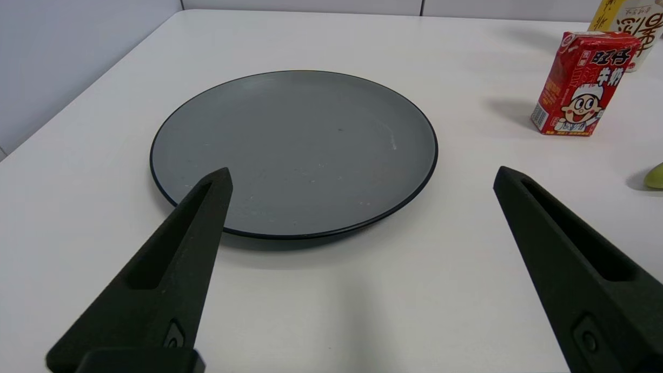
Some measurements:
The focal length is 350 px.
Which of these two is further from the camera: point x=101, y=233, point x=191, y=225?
point x=101, y=233
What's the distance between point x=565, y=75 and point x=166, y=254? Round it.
approx. 0.34 metres
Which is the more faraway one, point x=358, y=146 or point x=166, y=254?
point x=358, y=146
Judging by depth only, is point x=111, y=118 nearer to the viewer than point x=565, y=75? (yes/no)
no
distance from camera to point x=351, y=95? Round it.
approx. 0.34 metres
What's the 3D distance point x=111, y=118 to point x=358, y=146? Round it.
approx. 0.24 metres
